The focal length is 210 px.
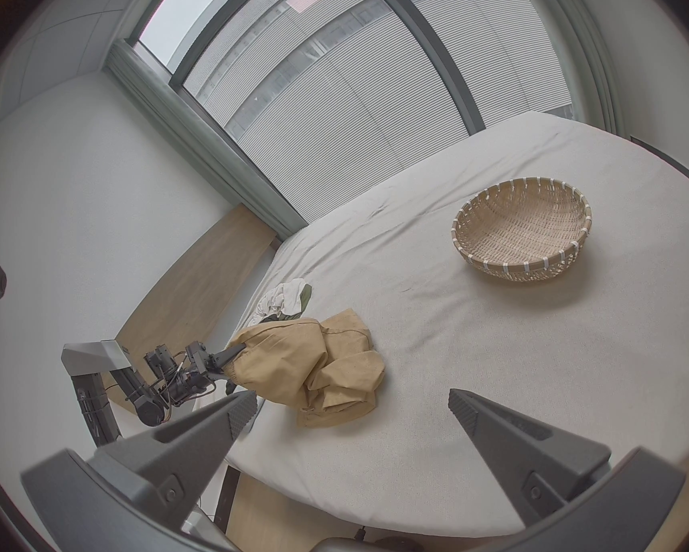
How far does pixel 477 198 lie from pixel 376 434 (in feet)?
1.736

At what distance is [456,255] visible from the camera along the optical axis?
442 millimetres

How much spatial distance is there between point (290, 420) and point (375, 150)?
4.733 feet

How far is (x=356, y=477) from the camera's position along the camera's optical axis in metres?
0.248

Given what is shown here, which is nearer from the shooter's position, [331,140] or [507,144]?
[507,144]

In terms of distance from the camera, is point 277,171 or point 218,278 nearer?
point 218,278

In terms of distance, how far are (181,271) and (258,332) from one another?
0.956 meters

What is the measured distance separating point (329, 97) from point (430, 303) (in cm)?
135.9

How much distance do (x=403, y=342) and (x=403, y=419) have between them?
147 mm

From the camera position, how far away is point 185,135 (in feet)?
3.622

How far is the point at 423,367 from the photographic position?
32.4 centimetres

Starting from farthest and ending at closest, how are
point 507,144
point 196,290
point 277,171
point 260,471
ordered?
point 277,171
point 196,290
point 507,144
point 260,471

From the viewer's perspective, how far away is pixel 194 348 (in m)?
0.368

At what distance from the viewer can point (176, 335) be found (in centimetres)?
84.5

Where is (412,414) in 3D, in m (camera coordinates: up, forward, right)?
(-0.218, 0.278, 0.108)

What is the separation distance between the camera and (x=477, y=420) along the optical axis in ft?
0.206

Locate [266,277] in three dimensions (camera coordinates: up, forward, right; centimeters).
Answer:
(-0.6, 129.8, -50.0)

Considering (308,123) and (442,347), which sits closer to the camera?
(442,347)

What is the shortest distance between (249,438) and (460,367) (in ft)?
1.872

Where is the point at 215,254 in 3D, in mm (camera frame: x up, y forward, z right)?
(142, 1196, -811)

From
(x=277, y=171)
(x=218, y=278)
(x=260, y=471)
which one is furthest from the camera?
(x=277, y=171)

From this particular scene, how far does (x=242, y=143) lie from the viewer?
4.359 ft

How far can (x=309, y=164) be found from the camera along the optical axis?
1368mm
